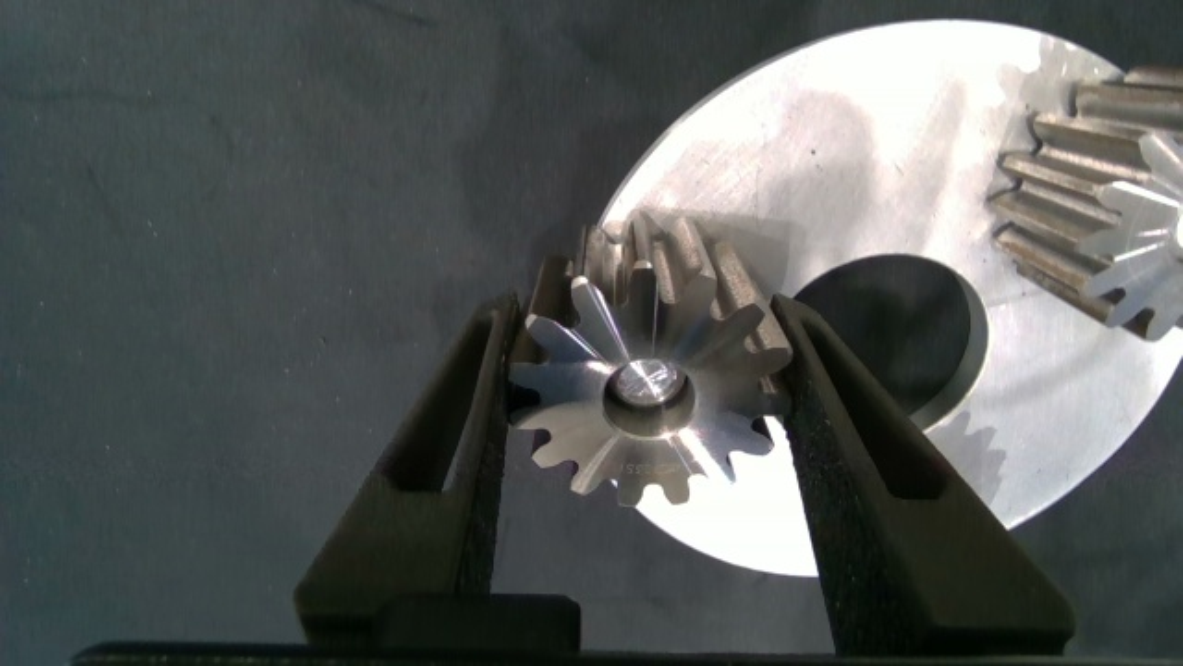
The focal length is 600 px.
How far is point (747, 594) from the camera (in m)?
0.18
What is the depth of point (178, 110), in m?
0.12
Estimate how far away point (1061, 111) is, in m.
0.11
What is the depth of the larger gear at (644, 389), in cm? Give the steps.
True span ≈ 5.4 cm
Edge pixels: (572, 489), (738, 260)
Span in the image = √((738 - 572)² + (489 - 260)²) = 283 px
Depth = focal length × true span / span in the image = 600 × 5.4 / 283 = 11.4 cm
